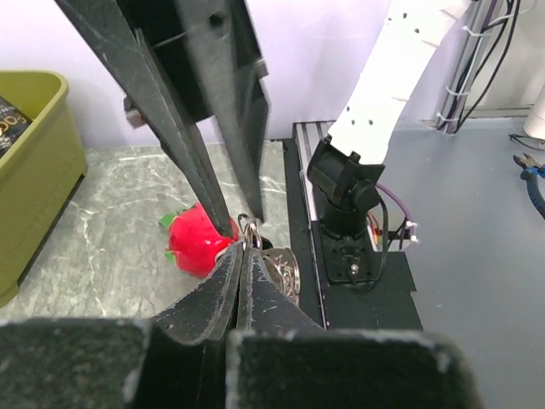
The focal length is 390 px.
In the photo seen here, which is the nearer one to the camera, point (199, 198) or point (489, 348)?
point (199, 198)

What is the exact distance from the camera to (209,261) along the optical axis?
0.465 meters

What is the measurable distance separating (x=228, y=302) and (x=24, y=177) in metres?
0.516

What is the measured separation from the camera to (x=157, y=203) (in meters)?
0.636

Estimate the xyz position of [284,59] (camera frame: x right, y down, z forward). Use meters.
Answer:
(0.022, -0.261, 0.703)

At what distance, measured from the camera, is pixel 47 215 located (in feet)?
1.859

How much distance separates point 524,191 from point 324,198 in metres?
0.332

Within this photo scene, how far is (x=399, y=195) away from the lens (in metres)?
0.636

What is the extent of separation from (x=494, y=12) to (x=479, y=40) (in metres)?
0.044

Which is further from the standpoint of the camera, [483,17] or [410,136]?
[410,136]

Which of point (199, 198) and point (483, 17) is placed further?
point (483, 17)

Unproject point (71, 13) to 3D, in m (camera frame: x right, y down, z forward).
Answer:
(-0.071, -0.068, 0.135)

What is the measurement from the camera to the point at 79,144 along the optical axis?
0.658 m

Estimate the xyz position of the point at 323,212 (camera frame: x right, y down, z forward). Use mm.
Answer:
(74, 12, 569)

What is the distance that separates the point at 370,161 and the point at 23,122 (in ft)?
1.628

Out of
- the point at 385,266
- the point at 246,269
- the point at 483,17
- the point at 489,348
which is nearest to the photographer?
the point at 246,269

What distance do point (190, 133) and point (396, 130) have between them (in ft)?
2.245

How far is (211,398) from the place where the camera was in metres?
0.055

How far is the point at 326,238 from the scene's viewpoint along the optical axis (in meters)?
0.557

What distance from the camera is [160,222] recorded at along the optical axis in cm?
59.1

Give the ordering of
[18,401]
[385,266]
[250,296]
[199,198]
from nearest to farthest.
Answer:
[18,401], [250,296], [199,198], [385,266]

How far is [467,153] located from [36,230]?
2.388 ft

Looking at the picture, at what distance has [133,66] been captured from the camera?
0.476 feet
